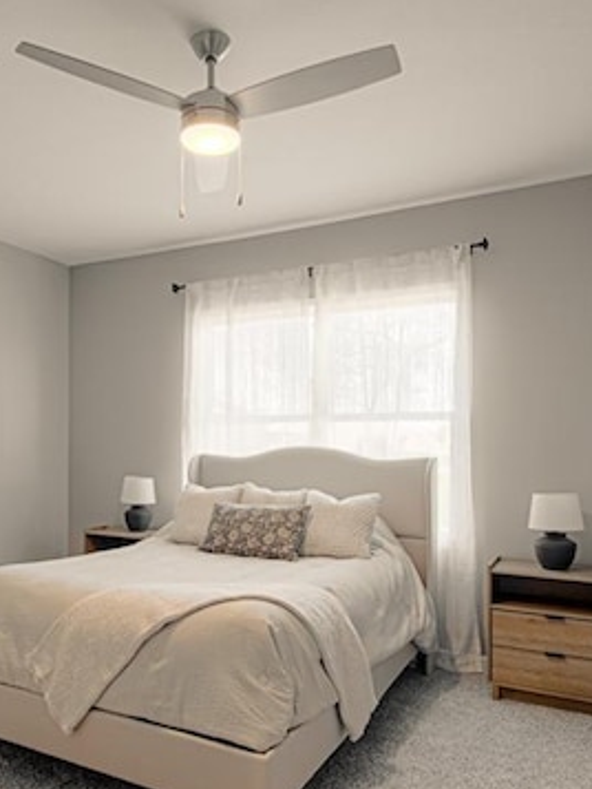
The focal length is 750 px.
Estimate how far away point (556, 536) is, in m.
3.66
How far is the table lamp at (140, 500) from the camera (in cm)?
506.4
